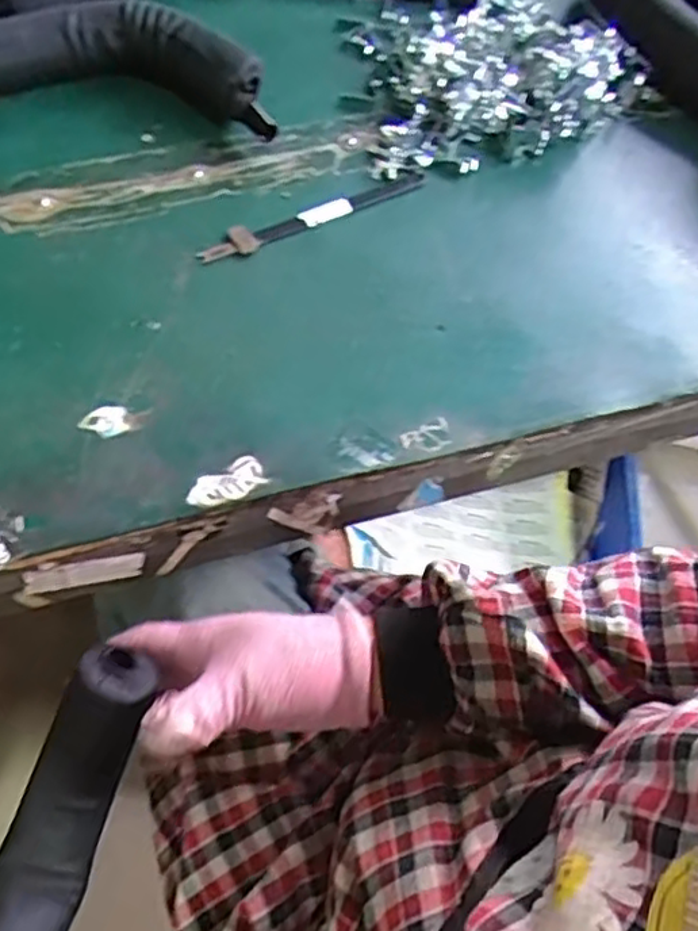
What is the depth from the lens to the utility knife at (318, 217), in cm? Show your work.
Edges: (196, 253), (420, 187)
Actual span across the view ≈ 16.0 cm
Span in the image = √((420 − 196)² + (253 − 187)²) = 234 px
Focal length ≈ 780 px
Distance from the camera = focal length × actual span ÷ span in the image = 780 × 16.0 ÷ 234 = 53.3 cm
